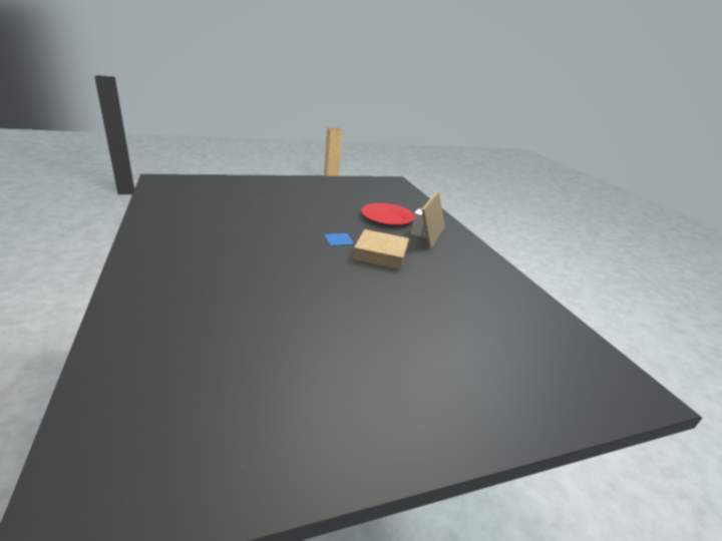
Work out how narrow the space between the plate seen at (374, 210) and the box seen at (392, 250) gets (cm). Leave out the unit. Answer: 11.2
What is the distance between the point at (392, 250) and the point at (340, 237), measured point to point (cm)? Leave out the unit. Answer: 17.5
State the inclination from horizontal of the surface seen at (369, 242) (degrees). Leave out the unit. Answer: 0
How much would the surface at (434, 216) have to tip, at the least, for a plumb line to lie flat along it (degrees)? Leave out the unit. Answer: 21
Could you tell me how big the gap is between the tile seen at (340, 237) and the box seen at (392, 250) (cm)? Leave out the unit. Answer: 1.7
